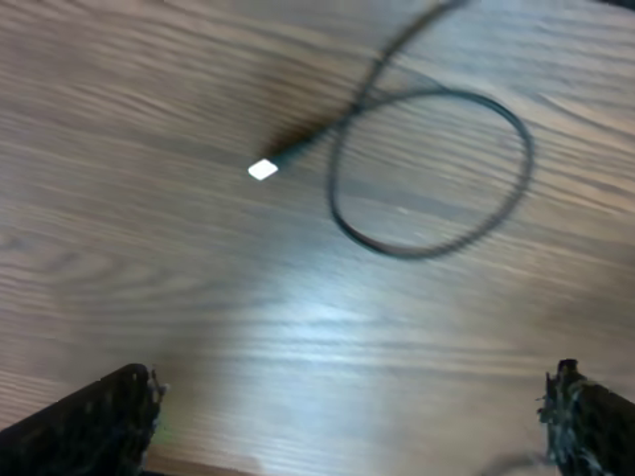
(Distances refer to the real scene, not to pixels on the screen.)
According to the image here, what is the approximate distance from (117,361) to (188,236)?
12.6cm

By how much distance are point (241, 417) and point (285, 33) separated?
27.9 centimetres

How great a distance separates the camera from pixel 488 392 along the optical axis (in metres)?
0.311

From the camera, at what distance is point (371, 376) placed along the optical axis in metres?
0.316

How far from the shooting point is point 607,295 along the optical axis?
26.8 centimetres

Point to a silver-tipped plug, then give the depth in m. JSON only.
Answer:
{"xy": [263, 168], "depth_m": 0.259}

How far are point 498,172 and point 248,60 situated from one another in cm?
15.4

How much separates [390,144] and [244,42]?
9.6 cm

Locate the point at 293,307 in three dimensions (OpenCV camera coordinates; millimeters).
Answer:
(-16, 48, 298)

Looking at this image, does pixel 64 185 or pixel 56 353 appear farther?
pixel 56 353

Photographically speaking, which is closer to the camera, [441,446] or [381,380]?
[381,380]

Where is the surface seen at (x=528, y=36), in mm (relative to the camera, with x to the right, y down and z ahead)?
(110, -105, 213)

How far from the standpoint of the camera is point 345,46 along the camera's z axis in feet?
0.742

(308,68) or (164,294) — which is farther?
(164,294)

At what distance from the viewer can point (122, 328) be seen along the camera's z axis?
12.64 inches

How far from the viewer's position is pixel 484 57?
220 mm

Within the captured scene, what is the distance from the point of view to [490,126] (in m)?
0.234

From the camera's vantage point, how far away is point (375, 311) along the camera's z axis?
0.292 meters
